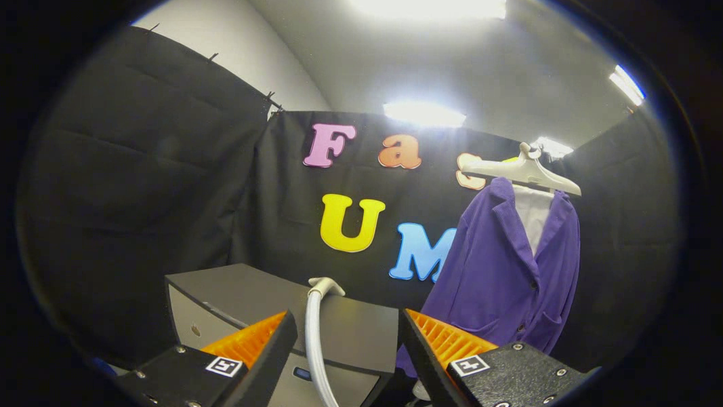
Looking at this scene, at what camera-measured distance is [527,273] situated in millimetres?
361

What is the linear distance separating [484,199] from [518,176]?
0.475ft

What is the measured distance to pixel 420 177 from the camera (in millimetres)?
1062

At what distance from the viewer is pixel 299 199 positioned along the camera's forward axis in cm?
104.0

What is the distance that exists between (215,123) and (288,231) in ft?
2.481

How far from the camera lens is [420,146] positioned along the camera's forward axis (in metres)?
1.114

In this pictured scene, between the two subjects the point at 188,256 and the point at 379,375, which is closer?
the point at 379,375

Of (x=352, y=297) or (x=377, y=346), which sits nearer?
(x=377, y=346)

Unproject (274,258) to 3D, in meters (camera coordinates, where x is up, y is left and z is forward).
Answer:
(-0.303, 0.419, 0.962)

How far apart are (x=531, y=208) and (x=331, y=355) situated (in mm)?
565

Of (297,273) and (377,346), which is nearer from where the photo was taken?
(377,346)

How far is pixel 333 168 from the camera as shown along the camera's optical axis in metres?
1.088

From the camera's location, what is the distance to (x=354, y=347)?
295mm

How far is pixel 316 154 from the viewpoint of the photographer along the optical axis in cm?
110.7

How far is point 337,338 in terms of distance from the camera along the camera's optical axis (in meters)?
0.319

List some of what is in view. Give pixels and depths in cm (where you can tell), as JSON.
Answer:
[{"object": "purple jacket", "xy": [505, 272], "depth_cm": 39.0}, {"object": "white hanger", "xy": [522, 170]}]

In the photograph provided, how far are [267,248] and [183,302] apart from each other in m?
0.688

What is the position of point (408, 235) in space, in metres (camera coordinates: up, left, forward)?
(-0.167, -0.215, 0.976)
